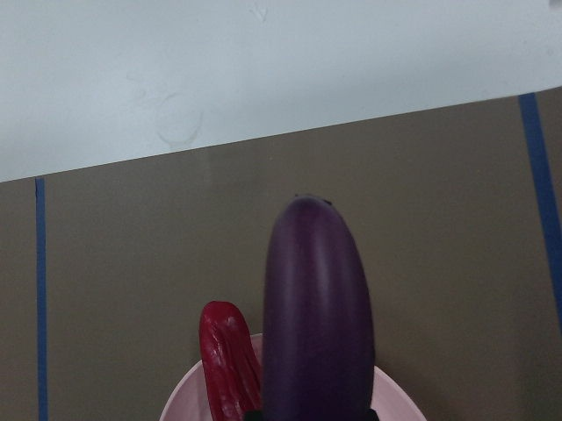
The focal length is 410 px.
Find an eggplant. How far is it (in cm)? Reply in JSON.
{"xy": [319, 335], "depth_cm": 11.1}
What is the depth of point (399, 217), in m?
0.284
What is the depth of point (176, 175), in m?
0.340
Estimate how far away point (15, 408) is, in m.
0.365
